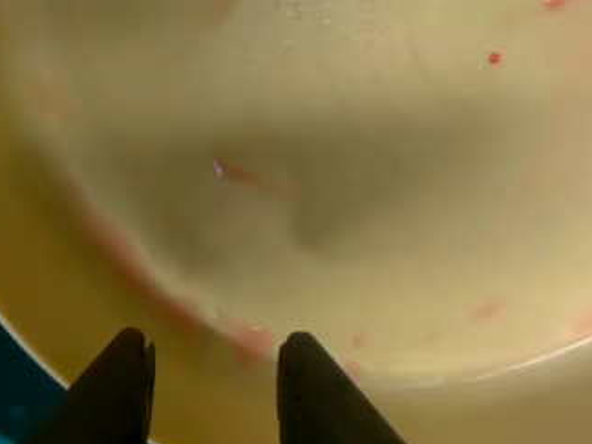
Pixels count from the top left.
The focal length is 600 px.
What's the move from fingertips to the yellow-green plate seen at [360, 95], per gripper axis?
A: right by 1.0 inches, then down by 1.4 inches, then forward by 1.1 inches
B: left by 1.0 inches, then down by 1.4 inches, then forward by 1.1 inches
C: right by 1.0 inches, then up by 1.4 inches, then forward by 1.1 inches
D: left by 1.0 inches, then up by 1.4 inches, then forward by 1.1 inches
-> C
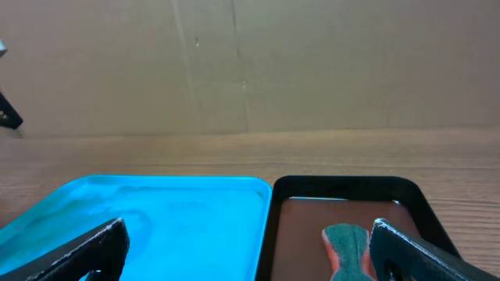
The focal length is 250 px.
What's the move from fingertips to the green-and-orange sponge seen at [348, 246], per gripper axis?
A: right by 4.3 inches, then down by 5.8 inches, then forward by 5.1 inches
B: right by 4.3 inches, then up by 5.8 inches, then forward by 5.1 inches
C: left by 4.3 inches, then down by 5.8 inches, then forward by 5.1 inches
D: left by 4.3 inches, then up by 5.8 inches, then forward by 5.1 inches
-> A
